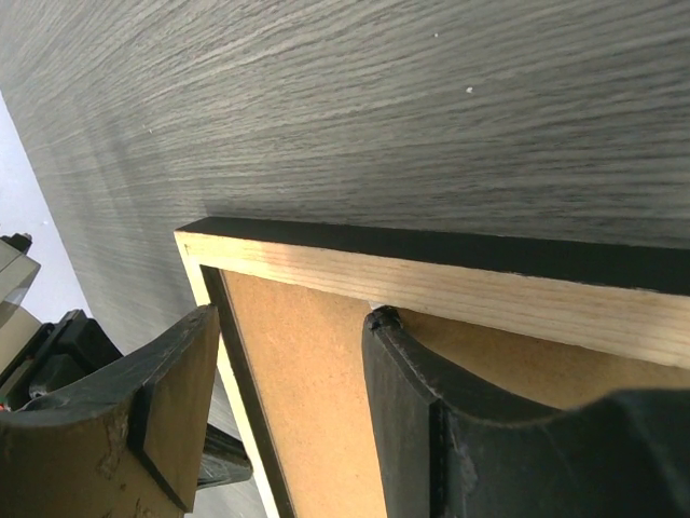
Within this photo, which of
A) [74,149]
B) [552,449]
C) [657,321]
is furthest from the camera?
[74,149]

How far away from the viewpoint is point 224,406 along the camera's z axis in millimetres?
302

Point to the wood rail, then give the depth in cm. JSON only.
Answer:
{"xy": [549, 298], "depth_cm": 10.1}

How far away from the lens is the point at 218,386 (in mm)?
298

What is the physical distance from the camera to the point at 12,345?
0.208 metres

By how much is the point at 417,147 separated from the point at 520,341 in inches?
2.23

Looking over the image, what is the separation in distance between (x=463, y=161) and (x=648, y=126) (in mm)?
39

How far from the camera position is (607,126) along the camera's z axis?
0.098 meters

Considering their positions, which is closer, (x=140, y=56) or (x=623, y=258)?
(x=623, y=258)

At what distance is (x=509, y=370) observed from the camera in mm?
126

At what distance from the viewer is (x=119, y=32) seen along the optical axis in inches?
8.42

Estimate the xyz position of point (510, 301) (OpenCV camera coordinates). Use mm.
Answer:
(37, 10, 108)

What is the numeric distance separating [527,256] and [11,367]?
227mm

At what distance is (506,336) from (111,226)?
29.5 cm

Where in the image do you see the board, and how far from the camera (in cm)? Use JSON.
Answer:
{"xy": [300, 366], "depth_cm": 19.5}

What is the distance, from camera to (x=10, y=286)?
0.183m

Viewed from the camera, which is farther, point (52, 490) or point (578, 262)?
point (578, 262)

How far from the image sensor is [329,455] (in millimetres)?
208

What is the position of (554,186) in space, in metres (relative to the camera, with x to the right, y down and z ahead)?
(0.047, -0.016, 0.109)
